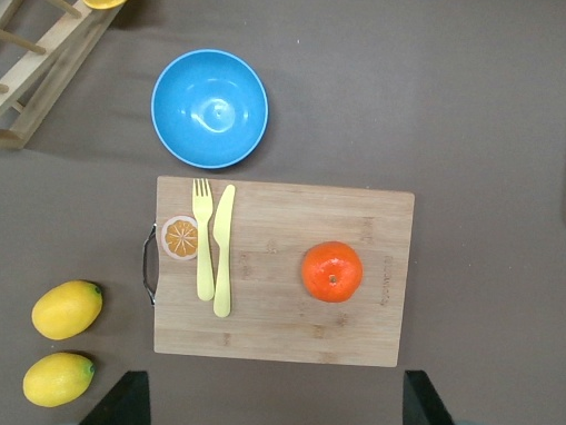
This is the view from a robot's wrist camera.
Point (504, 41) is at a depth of 528 millimeters.
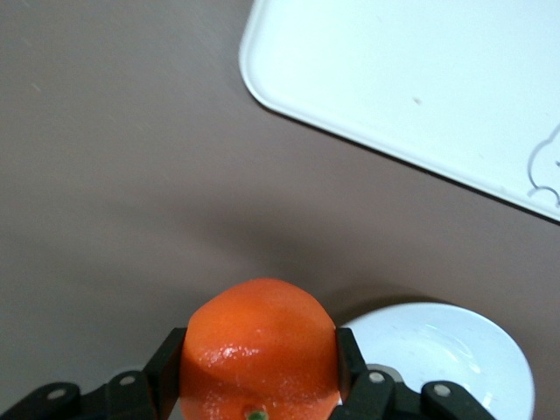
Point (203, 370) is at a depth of 134 millimeters.
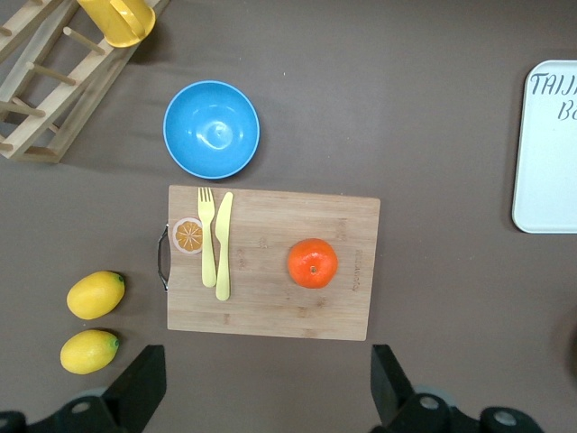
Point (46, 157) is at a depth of 508 millimeters.
